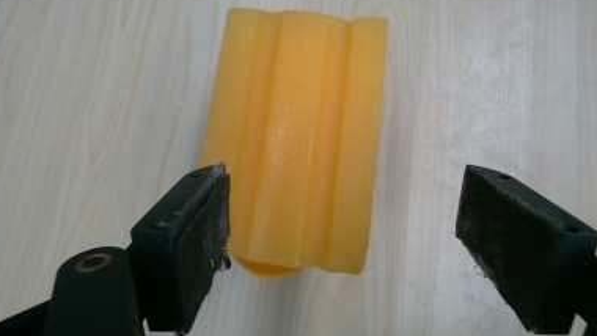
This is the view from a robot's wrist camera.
> check: width of the yellow block near 294,120 < 2.1 inches?
Nope.
> Need to know how long the yellow block near 294,120 is before moving on. Answer in inches.
4.5 inches.
> Checking: how far is the yellow block near 294,120 from my camera right now? Answer in inches.
5.4 inches.
